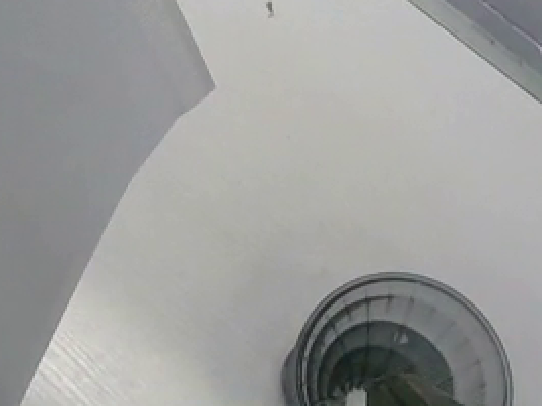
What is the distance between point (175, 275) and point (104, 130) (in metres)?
0.34

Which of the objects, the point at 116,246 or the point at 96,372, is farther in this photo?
the point at 116,246

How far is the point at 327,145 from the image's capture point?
20.08 inches

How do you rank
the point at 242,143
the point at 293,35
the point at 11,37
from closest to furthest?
the point at 11,37 < the point at 242,143 < the point at 293,35

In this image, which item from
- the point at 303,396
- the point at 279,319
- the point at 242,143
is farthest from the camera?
the point at 242,143

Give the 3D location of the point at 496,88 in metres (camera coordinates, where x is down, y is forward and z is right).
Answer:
(-0.073, 0.544, 0.145)

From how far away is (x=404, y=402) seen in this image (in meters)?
0.12

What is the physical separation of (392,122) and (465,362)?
17.7 centimetres

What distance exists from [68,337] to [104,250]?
0.186ft

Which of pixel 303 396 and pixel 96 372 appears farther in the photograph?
pixel 96 372

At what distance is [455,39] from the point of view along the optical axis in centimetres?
55.4

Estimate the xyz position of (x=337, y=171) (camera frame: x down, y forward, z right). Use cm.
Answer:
(-1.9, 50.4, 4.0)

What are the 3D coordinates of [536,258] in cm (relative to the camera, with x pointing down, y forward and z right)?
(3.5, 50.2, 16.1)

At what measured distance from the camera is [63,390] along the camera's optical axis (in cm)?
42.8

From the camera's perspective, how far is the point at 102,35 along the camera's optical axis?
0.12 meters

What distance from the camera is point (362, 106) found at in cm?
52.4

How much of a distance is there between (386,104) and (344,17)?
6.8 centimetres

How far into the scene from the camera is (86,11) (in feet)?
0.40

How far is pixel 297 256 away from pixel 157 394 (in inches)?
4.60

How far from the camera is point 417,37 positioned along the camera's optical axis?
550 mm

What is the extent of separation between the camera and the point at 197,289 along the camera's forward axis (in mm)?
462

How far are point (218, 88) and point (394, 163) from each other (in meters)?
0.12

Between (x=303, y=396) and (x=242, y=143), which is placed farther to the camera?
(x=242, y=143)
